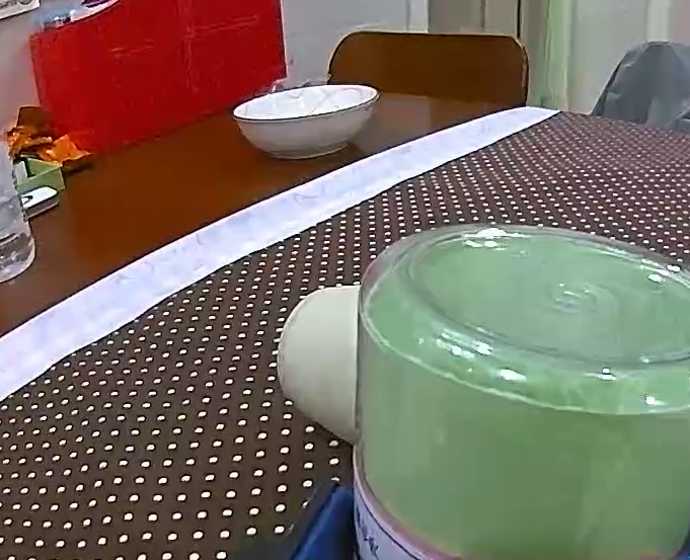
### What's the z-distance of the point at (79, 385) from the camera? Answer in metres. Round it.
0.35m

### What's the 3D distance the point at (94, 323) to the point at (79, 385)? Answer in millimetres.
73mm

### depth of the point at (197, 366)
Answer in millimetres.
351mm

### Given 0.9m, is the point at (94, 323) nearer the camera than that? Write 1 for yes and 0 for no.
1

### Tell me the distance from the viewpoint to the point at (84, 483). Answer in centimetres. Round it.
28cm

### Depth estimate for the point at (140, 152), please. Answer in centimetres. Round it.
84cm

